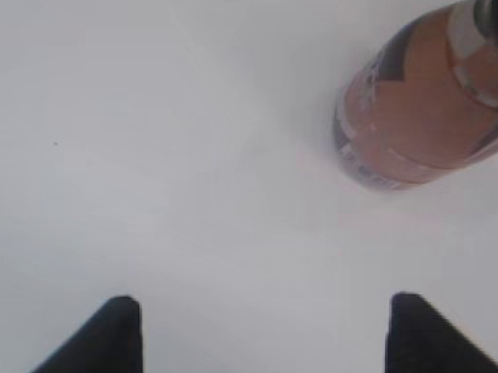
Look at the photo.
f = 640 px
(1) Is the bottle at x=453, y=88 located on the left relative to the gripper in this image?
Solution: no
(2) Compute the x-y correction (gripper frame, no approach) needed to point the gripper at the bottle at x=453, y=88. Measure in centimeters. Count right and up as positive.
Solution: 5.8, 2.6
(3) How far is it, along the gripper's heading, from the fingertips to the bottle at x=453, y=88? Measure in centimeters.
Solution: 9.2
